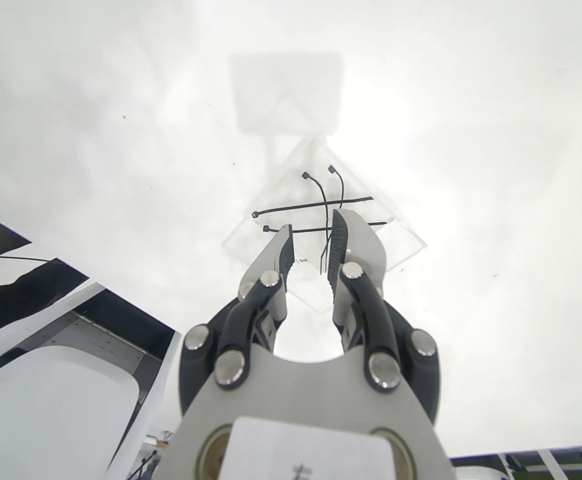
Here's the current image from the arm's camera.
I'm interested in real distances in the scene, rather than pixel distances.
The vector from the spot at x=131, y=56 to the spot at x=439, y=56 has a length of 0.180 meters.
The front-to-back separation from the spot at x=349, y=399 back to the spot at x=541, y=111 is 0.060 meters.
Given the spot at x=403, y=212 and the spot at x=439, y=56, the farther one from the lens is the spot at x=403, y=212.
